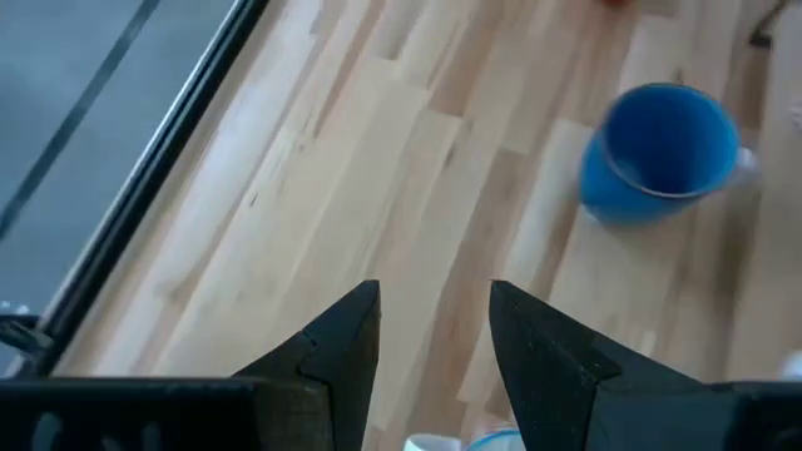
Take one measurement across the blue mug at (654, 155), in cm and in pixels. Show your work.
Real span ≈ 8.7 cm
Edge pixels: (624, 94), (681, 208)
Span in pixels = √((681 - 624)² + (208 - 94)²) = 127 px
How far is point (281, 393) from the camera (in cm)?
3.9
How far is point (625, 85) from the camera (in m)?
0.396
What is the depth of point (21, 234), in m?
1.466
